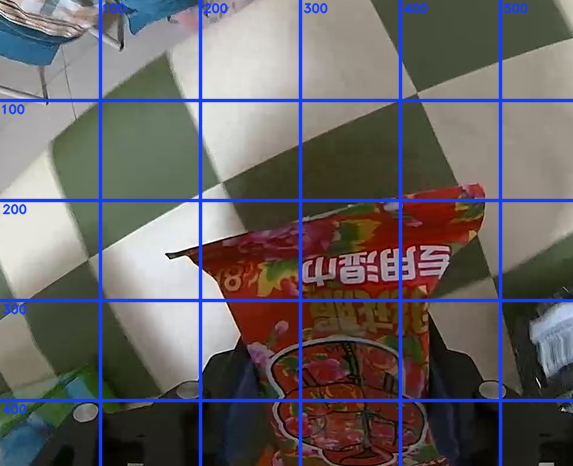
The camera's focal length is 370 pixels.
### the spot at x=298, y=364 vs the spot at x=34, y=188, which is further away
spot at x=34, y=188

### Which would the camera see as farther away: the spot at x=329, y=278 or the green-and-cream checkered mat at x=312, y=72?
green-and-cream checkered mat at x=312, y=72

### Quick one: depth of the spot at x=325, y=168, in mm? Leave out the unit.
128

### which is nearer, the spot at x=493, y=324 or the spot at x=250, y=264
spot at x=250, y=264

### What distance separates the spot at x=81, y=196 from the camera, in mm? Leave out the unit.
150

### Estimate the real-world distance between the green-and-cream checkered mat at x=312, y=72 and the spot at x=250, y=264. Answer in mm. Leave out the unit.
74

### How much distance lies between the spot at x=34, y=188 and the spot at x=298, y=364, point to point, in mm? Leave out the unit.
160

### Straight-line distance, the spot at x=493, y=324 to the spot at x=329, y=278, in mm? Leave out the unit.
88

